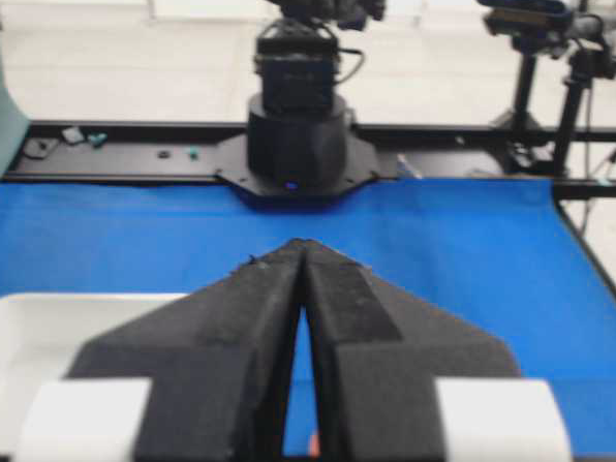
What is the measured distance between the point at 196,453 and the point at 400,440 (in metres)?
0.024

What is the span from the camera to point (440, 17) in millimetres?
4570

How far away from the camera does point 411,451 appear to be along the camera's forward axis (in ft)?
0.252

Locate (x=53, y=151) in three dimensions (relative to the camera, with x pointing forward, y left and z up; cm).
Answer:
(89.4, 34.9, 10.9)

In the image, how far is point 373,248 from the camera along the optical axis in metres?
0.717

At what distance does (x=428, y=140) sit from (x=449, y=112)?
244.3 centimetres

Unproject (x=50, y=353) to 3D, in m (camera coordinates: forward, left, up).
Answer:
(0.547, 0.217, -0.103)

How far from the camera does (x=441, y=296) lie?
646 millimetres

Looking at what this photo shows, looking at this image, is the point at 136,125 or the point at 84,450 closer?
the point at 84,450

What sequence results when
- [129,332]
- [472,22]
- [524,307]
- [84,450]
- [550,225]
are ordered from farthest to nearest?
[472,22] → [550,225] → [524,307] → [129,332] → [84,450]

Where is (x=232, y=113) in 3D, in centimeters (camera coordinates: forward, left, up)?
(322.9, 37.3, 58.0)

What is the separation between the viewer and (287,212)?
77.9 centimetres

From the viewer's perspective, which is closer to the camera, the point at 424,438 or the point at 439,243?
the point at 424,438

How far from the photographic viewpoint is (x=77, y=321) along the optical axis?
0.538 meters

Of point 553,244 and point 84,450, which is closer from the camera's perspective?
point 84,450

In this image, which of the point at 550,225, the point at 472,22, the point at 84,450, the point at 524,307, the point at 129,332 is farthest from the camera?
the point at 472,22

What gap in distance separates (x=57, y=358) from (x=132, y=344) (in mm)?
498

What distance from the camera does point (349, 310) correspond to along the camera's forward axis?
109mm

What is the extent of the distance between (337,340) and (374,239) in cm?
64.2

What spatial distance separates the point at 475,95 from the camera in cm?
351.8

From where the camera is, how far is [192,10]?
4.530 metres

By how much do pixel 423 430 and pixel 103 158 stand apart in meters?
0.859

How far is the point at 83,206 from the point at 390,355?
0.742 m
